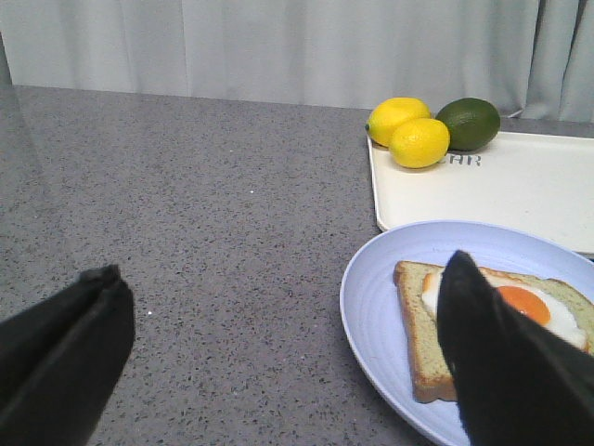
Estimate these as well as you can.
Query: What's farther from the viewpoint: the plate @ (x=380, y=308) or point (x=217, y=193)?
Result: point (x=217, y=193)
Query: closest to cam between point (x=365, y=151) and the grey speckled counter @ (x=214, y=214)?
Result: grey speckled counter @ (x=214, y=214)
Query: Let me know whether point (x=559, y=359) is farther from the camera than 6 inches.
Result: no
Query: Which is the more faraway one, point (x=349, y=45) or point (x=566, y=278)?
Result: point (x=349, y=45)
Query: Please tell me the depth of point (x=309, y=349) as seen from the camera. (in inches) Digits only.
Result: 12.7
